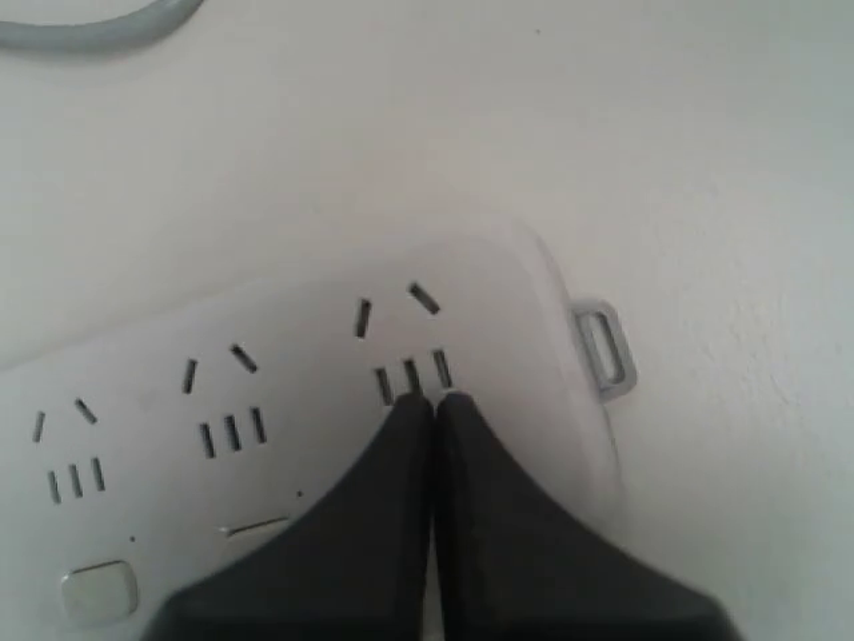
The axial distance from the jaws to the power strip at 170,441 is 2.2cm.
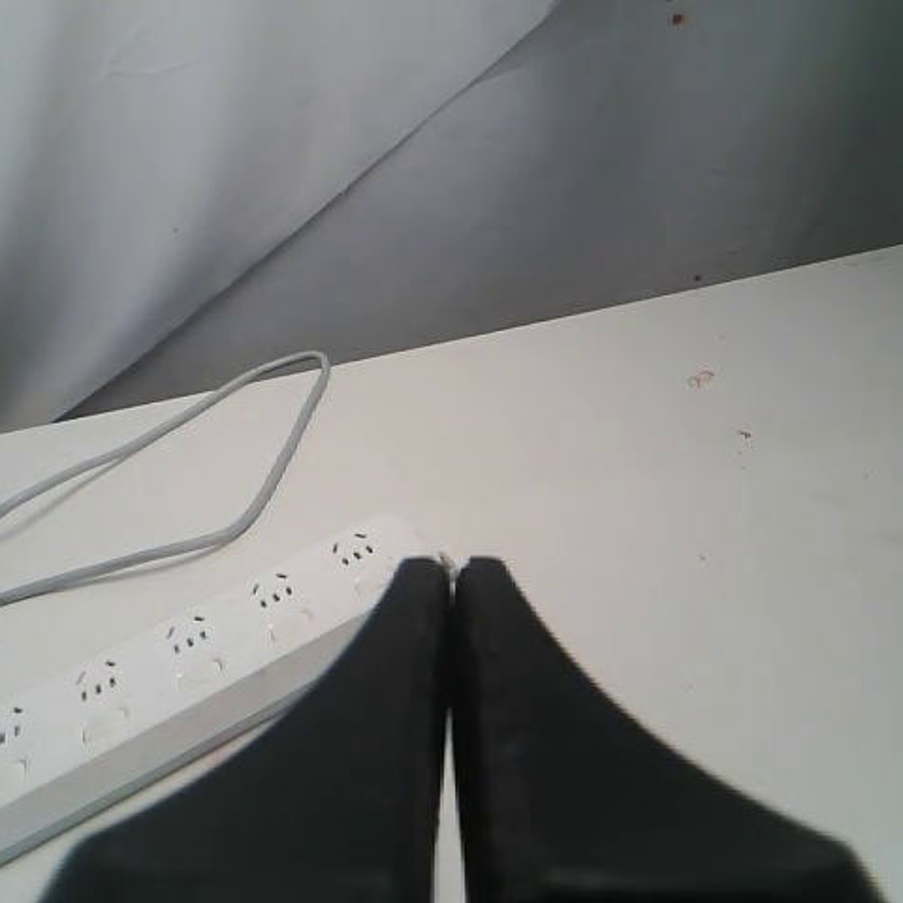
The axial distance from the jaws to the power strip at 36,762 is 20.6cm.
